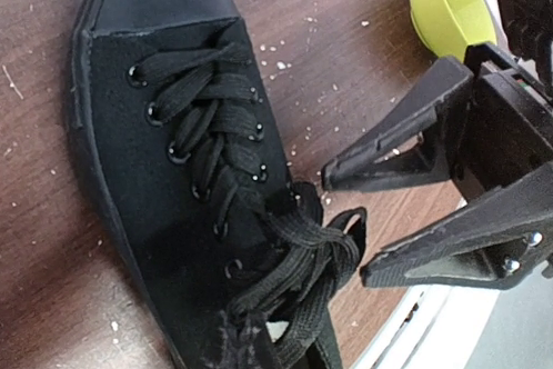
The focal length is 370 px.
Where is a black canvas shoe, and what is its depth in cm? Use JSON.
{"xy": [228, 250], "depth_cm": 12.1}
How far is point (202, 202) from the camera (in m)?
0.13
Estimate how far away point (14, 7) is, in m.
0.15
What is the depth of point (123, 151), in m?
0.14
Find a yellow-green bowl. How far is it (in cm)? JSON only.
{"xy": [452, 21], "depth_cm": 26.2}
